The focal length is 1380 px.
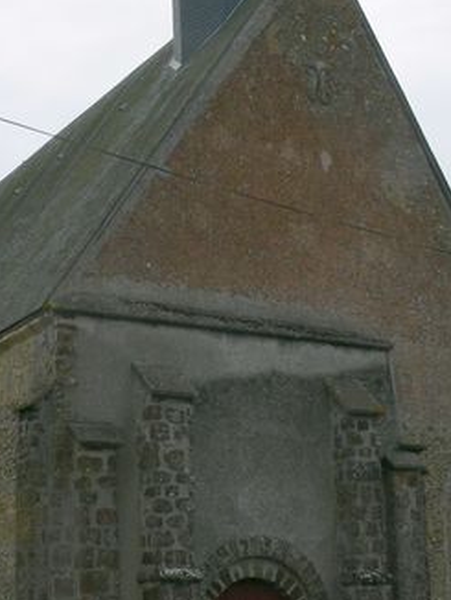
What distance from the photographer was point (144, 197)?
21.7 m

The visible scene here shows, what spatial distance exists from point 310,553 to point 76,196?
7.80 meters

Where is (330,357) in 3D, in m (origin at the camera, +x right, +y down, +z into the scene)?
(1.71, 0.94, 22.61)

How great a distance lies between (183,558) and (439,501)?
648 cm

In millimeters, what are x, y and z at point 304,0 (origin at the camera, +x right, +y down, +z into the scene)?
(1412, -5333, 24518)

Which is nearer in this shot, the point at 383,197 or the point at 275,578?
the point at 275,578

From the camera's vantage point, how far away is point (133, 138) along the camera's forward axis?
80.2ft

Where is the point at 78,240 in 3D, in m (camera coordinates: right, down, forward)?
(-2.31, -0.94, 21.56)

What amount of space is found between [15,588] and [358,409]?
5.95 metres

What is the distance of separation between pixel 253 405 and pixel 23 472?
3.84 m

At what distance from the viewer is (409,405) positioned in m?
24.3

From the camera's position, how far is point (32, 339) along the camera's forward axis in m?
20.8

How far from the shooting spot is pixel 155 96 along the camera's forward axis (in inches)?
1033

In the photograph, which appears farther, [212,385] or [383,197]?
[383,197]

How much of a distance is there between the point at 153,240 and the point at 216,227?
1300 mm

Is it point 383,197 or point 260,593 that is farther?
point 383,197

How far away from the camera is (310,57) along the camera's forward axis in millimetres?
24369

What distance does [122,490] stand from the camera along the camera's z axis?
19904mm

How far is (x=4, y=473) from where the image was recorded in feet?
69.0

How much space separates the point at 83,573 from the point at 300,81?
9571 millimetres

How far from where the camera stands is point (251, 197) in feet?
75.3
